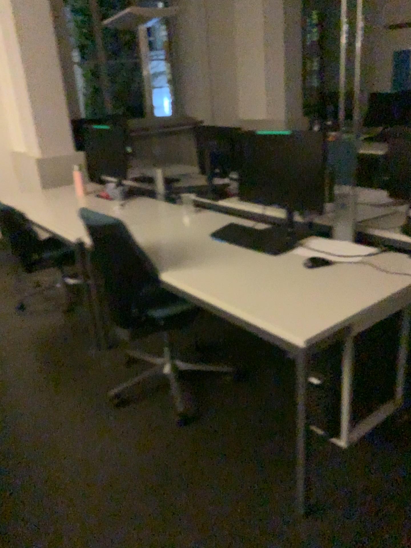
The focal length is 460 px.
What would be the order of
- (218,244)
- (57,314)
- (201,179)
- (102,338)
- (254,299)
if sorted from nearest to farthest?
(254,299) → (218,244) → (102,338) → (57,314) → (201,179)

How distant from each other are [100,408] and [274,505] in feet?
3.24

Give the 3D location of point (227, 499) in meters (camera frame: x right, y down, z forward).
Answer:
(0.08, 0.87, 1.73)

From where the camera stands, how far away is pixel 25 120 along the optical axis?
4152 mm

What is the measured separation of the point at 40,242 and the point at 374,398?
2589 millimetres

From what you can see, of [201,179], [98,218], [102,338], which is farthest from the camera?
[201,179]

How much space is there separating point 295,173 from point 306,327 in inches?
35.3

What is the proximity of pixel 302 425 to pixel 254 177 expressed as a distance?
1201 mm

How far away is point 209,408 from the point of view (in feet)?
7.29

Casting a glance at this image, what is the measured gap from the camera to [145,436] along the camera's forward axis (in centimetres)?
208

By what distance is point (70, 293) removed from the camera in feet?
11.6

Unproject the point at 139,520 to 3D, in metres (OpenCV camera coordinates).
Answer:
(-0.24, 0.92, 1.68)

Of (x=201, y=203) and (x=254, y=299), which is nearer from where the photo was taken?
(x=254, y=299)

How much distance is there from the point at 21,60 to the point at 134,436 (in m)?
3.40

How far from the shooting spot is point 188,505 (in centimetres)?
172

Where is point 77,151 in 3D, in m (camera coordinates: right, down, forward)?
(-1.19, -1.09, 4.32)

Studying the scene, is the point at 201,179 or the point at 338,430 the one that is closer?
the point at 338,430

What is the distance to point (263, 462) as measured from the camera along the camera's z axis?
189 centimetres

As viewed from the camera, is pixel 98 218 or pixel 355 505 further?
pixel 98 218

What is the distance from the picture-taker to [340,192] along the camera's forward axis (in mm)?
2771

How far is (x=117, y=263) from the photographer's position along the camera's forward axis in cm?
195

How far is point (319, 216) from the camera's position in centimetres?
210

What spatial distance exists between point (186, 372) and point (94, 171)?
6.39 feet
